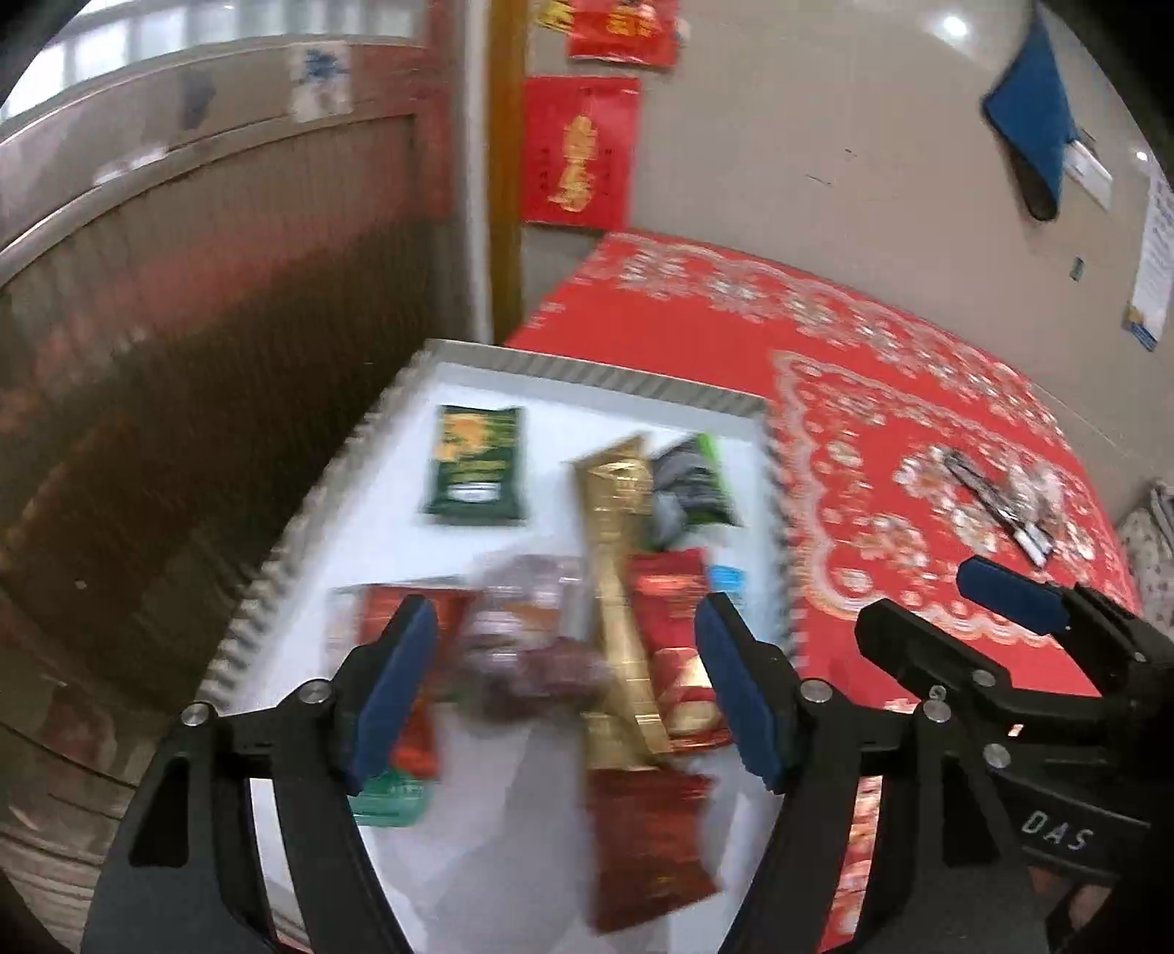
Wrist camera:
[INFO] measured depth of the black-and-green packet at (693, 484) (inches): 8.4
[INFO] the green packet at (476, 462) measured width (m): 0.050
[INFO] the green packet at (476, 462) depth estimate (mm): 246
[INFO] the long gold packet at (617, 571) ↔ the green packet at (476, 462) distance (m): 0.107
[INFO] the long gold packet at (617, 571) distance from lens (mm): 179
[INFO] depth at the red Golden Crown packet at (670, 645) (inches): 6.2
